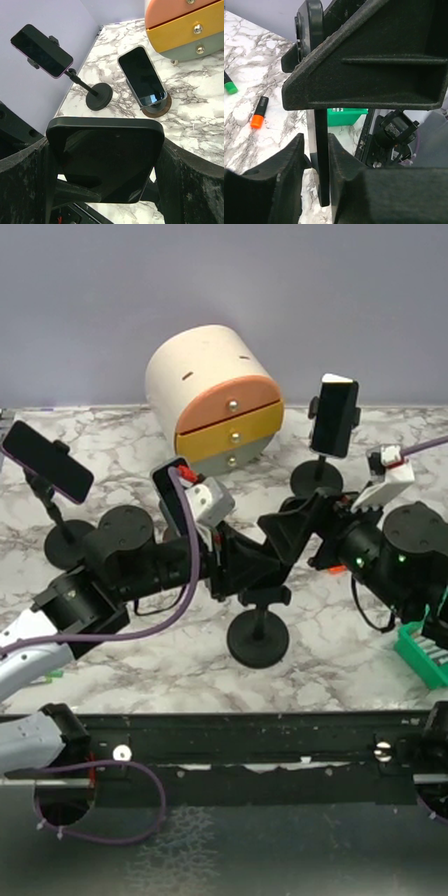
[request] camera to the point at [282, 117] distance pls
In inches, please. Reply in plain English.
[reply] It's about 20.4 inches away.
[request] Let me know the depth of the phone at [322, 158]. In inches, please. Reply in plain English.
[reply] Maybe 4.8 inches.
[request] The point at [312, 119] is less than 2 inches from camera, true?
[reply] no
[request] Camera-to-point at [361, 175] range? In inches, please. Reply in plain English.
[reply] The camera is 1.5 inches from the point at [361, 175].
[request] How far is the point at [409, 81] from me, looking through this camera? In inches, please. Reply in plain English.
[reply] The point at [409, 81] sits about 4.0 inches away.
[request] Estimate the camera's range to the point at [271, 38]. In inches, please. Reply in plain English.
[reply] Around 28.0 inches.
